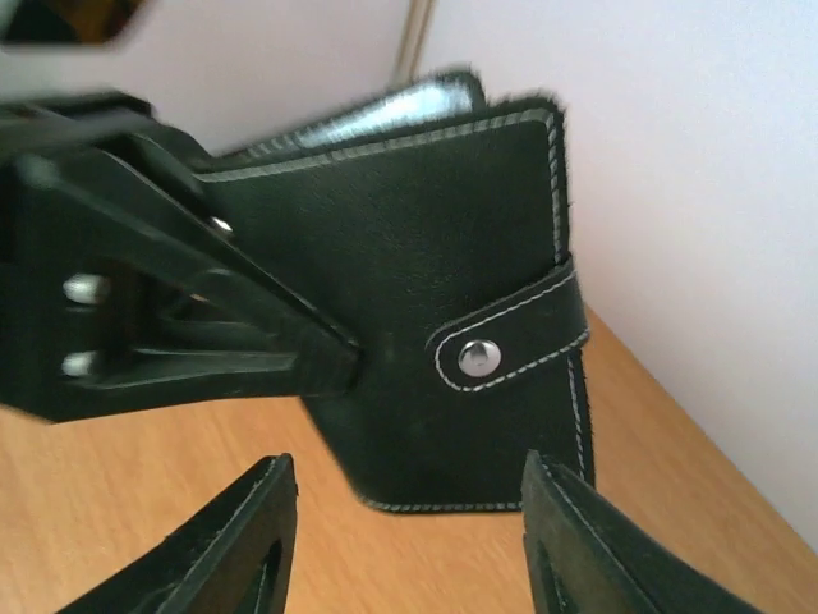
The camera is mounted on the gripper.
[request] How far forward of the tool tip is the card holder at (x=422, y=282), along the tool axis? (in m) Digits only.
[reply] 0.035
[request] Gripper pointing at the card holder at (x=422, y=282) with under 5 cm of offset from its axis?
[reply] yes
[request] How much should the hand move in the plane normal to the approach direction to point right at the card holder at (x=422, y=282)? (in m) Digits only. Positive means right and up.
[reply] 0.003, 0.026
